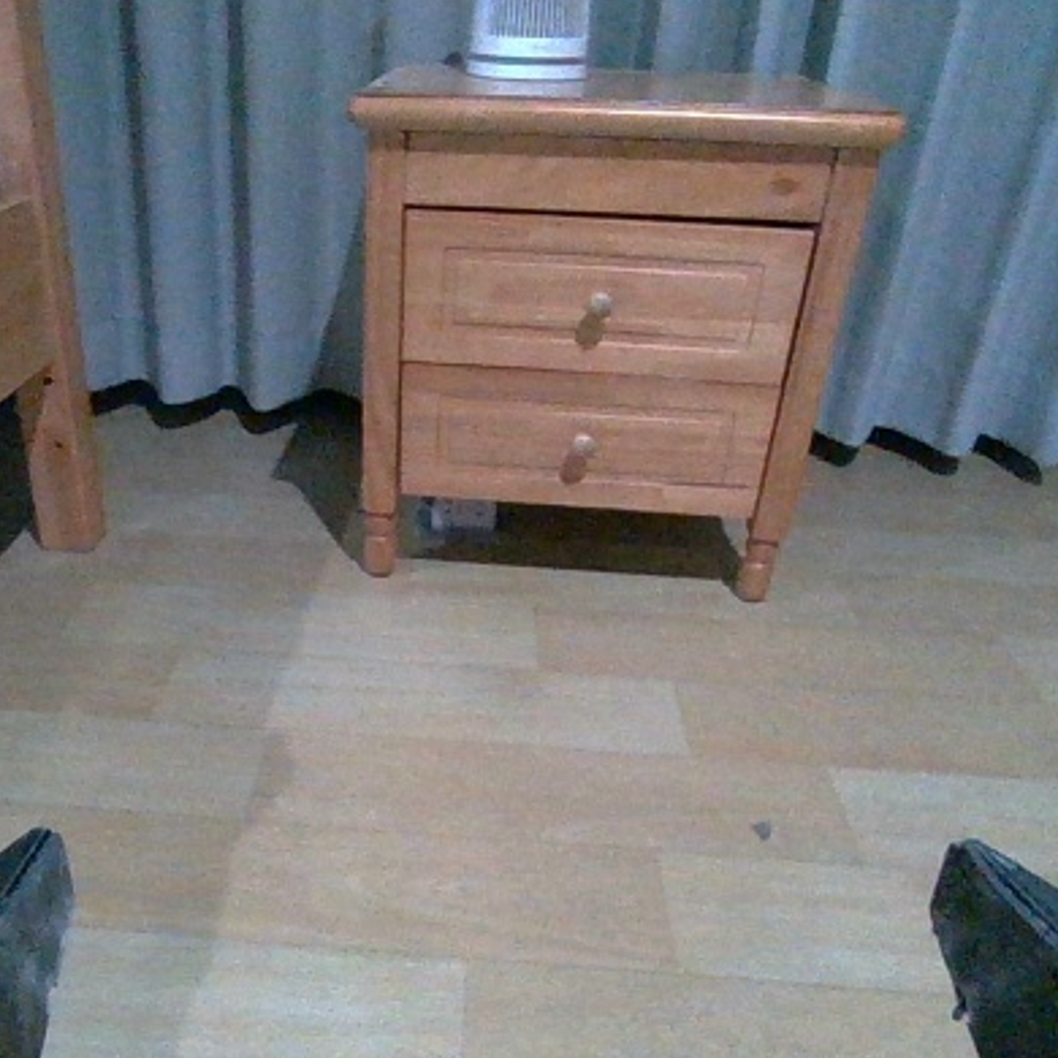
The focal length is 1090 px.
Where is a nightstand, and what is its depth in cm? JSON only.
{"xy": [609, 256], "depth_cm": 99.5}
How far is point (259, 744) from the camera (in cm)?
95.2
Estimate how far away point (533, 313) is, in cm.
102.5
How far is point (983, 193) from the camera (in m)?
1.255
